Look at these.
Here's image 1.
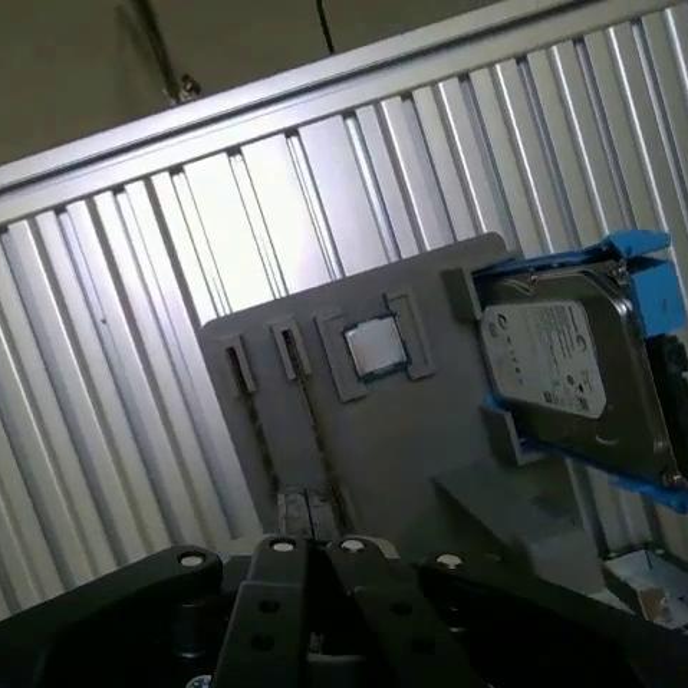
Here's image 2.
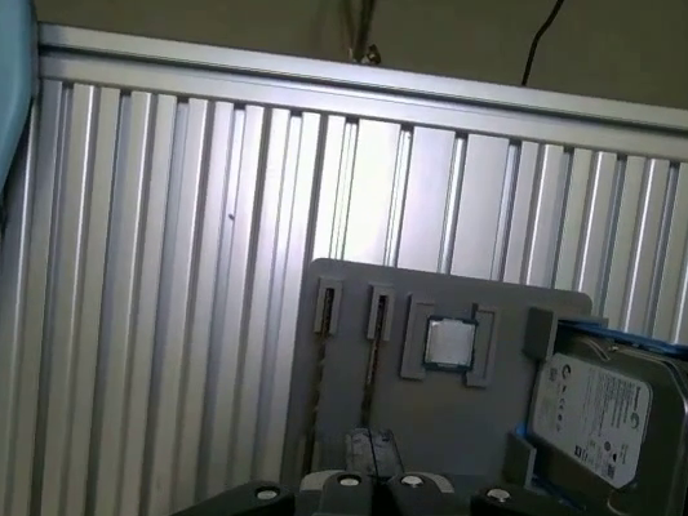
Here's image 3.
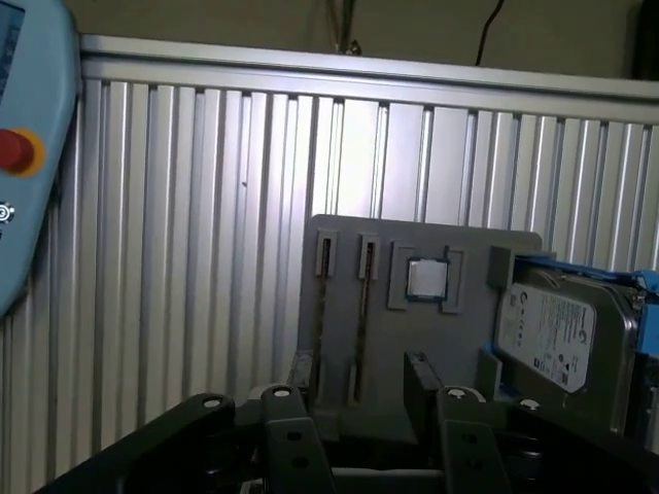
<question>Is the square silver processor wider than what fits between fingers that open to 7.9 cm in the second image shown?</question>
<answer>no</answer>
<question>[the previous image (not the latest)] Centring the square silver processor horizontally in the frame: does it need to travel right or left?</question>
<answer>left</answer>
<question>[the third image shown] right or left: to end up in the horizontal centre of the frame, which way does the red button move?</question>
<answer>right</answer>
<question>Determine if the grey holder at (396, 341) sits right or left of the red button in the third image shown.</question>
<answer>right</answer>
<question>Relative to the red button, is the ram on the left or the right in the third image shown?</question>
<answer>right</answer>
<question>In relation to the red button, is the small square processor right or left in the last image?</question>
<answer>right</answer>
